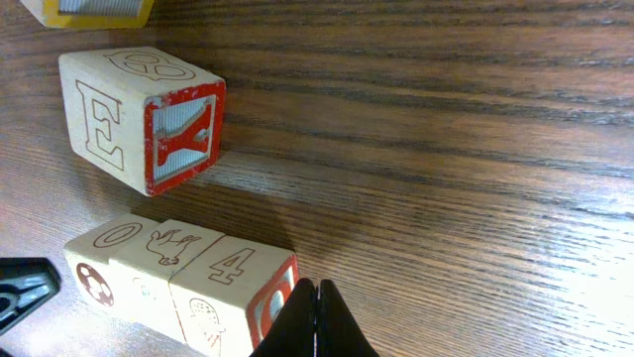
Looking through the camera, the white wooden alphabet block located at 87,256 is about 119 millimeters away.
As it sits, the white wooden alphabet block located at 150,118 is 31 millimeters tall.
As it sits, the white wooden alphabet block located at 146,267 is 30 millimeters tall.
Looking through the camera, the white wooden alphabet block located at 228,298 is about 93 millimeters away.
